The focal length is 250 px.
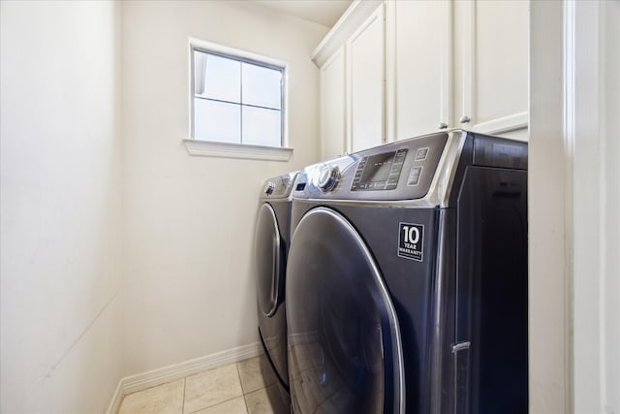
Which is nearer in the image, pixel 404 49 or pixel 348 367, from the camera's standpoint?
pixel 348 367

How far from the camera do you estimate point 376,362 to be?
1.50 ft

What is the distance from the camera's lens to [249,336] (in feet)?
5.56

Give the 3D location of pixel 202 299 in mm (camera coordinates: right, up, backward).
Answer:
(-681, -585, -1584)

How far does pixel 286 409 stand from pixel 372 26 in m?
1.90

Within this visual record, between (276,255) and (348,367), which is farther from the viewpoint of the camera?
(276,255)

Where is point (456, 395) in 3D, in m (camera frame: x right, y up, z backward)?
(0.24, -0.31, -0.41)

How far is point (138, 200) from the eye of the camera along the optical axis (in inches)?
56.6

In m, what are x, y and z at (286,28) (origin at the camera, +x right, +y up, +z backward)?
(-0.17, 1.29, -1.81)

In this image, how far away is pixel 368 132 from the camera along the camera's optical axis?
1398mm

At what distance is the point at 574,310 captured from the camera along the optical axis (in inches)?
11.4

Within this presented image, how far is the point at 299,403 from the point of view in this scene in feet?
2.56

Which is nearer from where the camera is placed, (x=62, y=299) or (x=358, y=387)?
(x=358, y=387)

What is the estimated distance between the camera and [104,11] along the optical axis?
117 centimetres

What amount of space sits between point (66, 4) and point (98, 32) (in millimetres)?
286

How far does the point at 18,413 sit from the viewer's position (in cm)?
60

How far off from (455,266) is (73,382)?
1255mm

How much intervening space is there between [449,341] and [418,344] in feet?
0.16

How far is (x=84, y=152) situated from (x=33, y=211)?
39cm

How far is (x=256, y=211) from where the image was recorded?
172cm

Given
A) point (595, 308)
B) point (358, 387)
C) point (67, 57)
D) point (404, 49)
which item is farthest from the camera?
point (404, 49)

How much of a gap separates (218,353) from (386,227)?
1.63 metres

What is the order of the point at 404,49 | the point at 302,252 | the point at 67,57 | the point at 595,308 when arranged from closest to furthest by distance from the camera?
1. the point at 595,308
2. the point at 302,252
3. the point at 67,57
4. the point at 404,49
